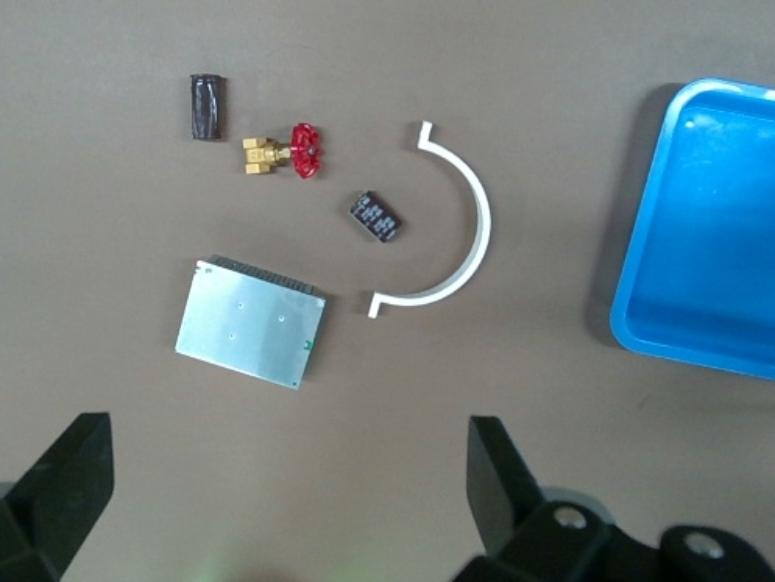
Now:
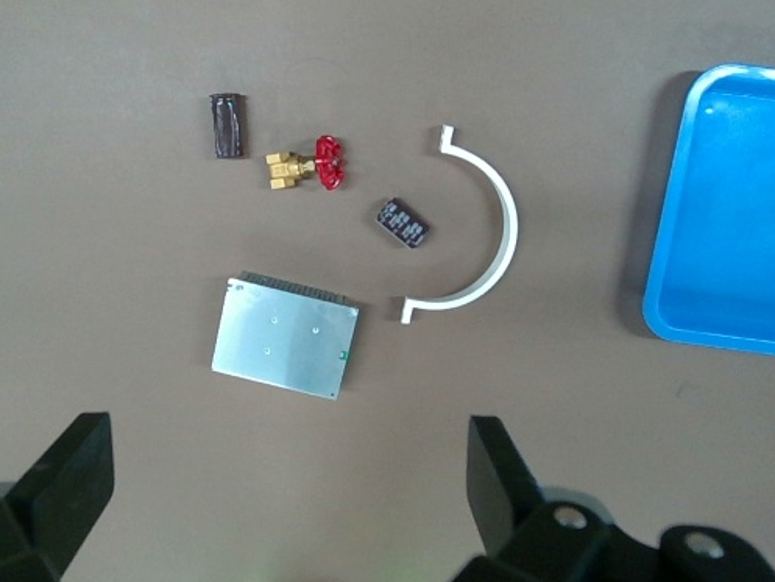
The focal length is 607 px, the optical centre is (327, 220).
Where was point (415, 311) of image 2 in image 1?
[383, 305]
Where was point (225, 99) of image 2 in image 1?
[205, 80]
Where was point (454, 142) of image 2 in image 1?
[432, 139]
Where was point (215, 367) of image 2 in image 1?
[179, 349]
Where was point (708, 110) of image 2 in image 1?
[688, 123]
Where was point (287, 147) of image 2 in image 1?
[265, 133]
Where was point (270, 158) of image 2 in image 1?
[247, 142]
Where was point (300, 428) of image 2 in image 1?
[261, 415]
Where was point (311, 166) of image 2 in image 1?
[286, 153]
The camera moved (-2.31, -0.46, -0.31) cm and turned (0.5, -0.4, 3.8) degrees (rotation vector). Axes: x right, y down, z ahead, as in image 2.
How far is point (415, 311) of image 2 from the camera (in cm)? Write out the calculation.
In image 1: (383, 305)
Lens distortion: small
Without the rotation = (383, 305) rotated by (-0.5, 0.4, -3.8) degrees = (393, 306)
Shift in x = 393 - 415 = -22 px
Pixels from centre = 393 - 327 = 66 px
Depth = (focal length * move right - pixels from centre * move ahead) / shift = (607 * (-2.31) - 66 * (-0.31)) / (-22) = (-1402.17 - (-20.46)) / (-22) = -1381.71 / (-22) = 62.8 cm
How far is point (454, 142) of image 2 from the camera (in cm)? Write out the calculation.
In image 1: (432, 139)
Lens distortion: small
Without the rotation = (432, 139) rotated by (-0.5, 0.4, -3.8) degrees = (431, 137)
Shift in x = 431 - 454 = -23 px
Pixels from centre = 431 - 327 = 104 px
Depth = (focal length * move right - pixels from centre * move ahead) / shift = (607 * (-2.31) - 104 * (-0.31)) / (-23) = (-1402.17 - (-32.24)) / (-23) = -1369.93 / (-23) = 59.6 cm
